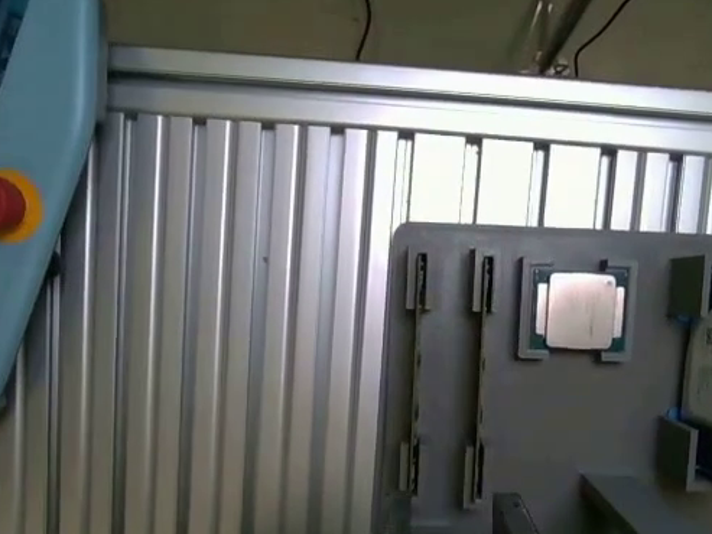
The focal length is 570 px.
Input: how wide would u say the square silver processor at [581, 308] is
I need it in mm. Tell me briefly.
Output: 47 millimetres wide.
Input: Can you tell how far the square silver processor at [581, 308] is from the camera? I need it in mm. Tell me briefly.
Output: That's 316 millimetres.
